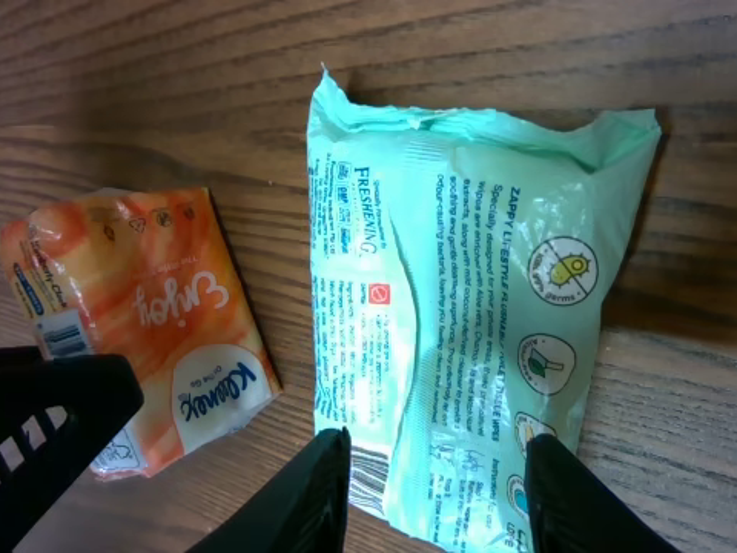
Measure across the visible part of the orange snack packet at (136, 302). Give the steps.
Physical size ≈ 7.4 cm
Edges: (90, 196), (199, 444)
Size in the image = √((199 - 90)² + (444 - 196)²) = 271 px
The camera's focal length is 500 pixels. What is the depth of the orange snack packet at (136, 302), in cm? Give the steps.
Distance from the camera = focal length × physical size / size in the image = 500 × 7.4 / 271 = 13.7 cm
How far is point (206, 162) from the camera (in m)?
0.162
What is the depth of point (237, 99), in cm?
15.0
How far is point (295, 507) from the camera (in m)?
0.065
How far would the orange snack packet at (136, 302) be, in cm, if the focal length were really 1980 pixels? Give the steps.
Distance from the camera = focal length × physical size / size in the image = 1980 × 7.4 / 271 = 54.1 cm
